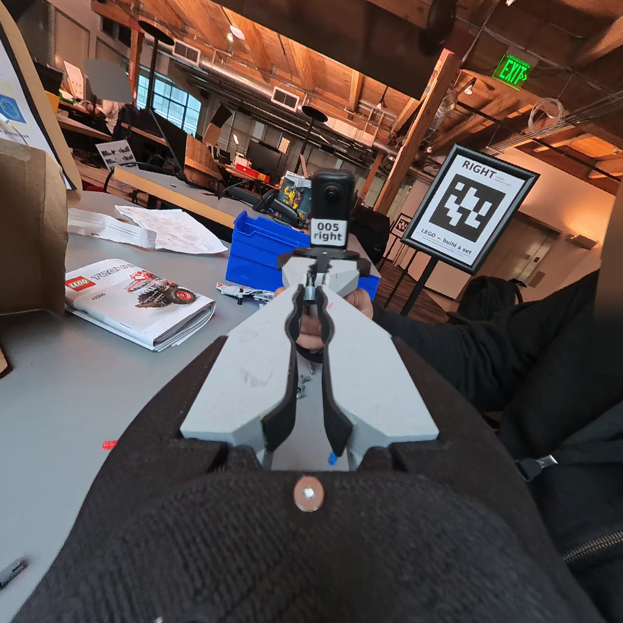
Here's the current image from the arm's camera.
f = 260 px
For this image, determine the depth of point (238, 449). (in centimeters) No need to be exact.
Approx. 6 cm

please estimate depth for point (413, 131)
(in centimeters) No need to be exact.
Approx. 336 cm

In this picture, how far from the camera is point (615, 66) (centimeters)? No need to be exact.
Approx. 280 cm

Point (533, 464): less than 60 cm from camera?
Yes

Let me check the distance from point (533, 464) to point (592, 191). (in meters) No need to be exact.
Approx. 6.50 m

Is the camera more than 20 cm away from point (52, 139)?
Yes

